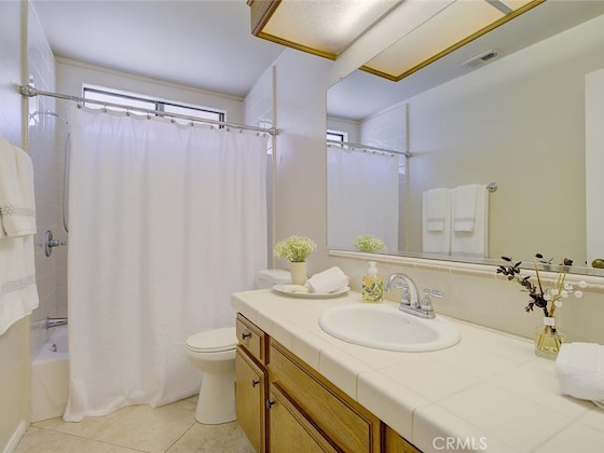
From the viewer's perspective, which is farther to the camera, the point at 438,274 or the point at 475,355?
the point at 438,274

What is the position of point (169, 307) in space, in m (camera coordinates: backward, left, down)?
(-2.04, 0.90, 0.56)

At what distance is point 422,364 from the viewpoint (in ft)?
2.34

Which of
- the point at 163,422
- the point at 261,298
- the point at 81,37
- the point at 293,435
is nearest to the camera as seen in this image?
the point at 293,435

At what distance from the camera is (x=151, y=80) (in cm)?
273

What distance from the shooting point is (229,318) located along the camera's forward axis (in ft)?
7.27

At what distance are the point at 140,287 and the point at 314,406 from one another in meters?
1.60

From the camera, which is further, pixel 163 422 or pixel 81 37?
pixel 81 37

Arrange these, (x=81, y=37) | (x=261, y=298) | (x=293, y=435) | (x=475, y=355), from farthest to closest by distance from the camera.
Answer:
(x=81, y=37)
(x=261, y=298)
(x=293, y=435)
(x=475, y=355)

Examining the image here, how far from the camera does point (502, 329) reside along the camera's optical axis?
35.9 inches

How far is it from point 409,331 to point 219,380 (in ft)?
4.17

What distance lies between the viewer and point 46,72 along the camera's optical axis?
220 centimetres

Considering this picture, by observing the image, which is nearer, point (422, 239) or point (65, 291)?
point (422, 239)

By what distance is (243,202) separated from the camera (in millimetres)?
2277

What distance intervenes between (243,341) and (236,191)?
46.9 inches

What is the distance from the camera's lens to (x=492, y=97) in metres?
1.01

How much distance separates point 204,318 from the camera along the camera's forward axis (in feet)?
7.00

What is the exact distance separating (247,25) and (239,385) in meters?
2.19

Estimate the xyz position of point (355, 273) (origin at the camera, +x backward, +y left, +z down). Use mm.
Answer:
(-1565, -283, 248)

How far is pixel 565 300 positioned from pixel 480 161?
0.51m

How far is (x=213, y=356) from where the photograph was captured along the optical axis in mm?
1690

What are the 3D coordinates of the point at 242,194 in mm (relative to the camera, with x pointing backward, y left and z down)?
(-2277, 455, -242)

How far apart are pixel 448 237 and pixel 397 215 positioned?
0.93 ft
